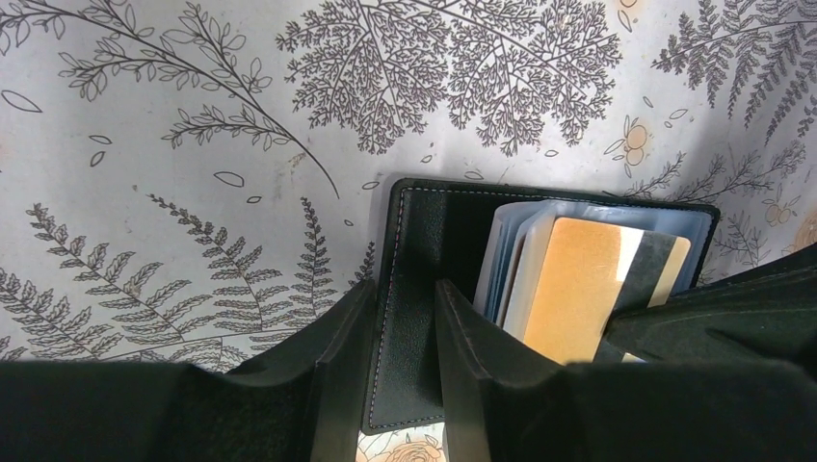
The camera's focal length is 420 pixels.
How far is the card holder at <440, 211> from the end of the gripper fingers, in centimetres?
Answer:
3.0
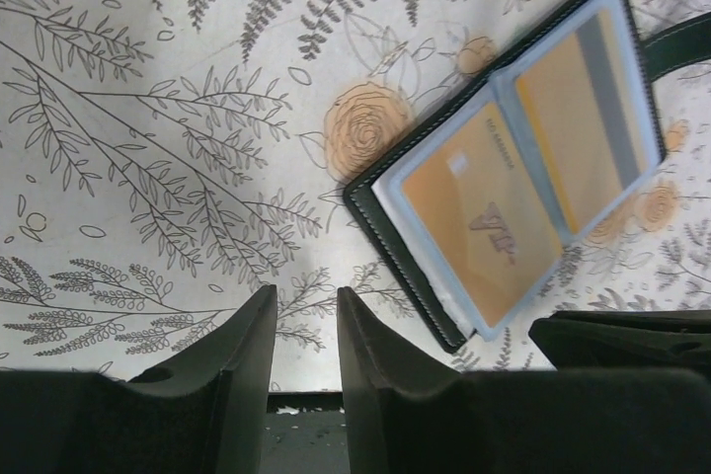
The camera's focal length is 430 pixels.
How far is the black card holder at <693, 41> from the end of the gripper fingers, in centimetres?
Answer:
22.5
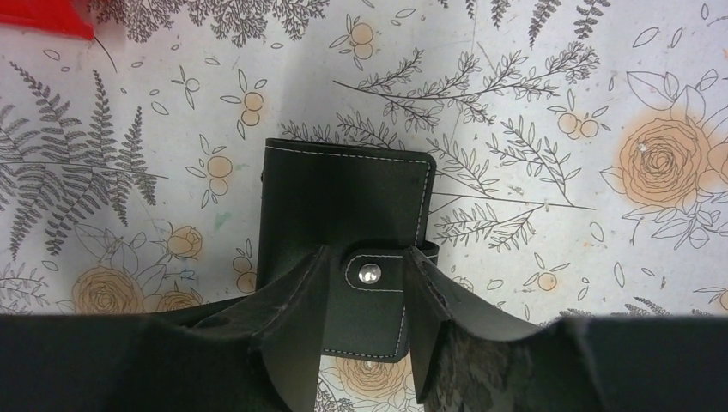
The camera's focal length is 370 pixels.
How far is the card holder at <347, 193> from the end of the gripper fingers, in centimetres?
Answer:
2.7
